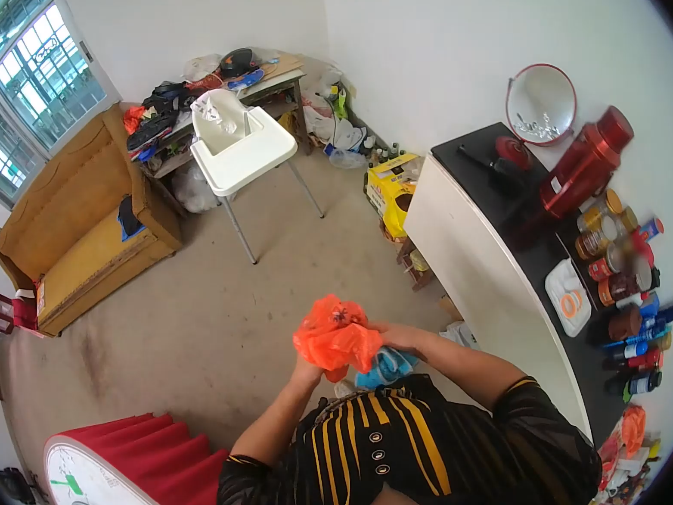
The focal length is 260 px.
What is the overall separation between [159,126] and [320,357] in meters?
1.406

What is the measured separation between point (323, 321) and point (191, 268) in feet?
4.729

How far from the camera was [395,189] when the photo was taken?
4.258 feet

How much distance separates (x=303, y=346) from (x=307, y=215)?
131.6 centimetres

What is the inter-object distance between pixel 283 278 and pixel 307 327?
1.095 metres

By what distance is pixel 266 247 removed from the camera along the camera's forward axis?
1.570 m

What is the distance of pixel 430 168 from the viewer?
2.392 ft

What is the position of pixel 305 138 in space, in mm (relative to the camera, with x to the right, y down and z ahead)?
(-201, -754, 1624)

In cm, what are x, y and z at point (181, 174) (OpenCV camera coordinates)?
(-102.2, -51.1, 148.0)

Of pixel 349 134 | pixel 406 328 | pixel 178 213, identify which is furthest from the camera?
pixel 349 134

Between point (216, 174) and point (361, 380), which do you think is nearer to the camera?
point (361, 380)

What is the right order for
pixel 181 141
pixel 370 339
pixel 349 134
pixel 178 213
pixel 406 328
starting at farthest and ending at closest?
pixel 349 134, pixel 178 213, pixel 181 141, pixel 406 328, pixel 370 339

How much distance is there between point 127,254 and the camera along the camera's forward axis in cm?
122.5

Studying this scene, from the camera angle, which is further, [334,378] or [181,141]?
[181,141]

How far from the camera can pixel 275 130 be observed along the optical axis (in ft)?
3.349

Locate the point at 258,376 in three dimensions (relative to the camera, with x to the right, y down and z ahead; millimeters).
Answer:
(-412, 670, 1269)

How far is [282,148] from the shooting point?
37.82 inches

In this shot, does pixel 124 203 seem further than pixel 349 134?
No

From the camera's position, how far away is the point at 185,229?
5.196ft

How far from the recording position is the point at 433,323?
1.295 metres

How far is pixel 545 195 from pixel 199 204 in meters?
1.801

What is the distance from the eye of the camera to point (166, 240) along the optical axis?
133.8cm

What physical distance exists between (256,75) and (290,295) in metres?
1.253
